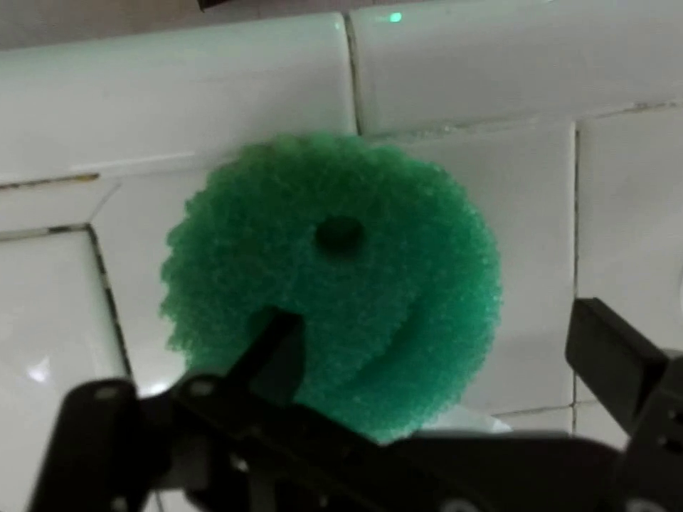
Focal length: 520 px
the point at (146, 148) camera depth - 170 mm
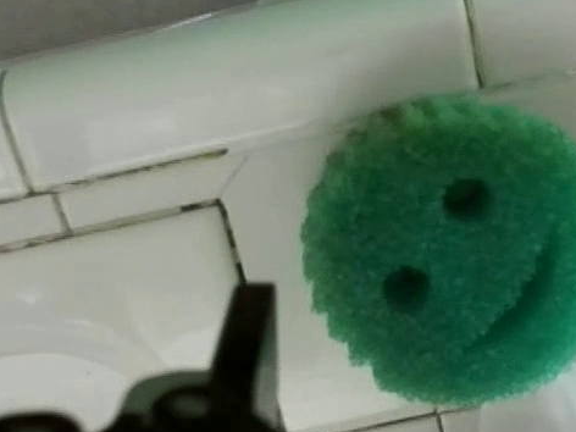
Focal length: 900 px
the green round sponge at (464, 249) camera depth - 267 mm
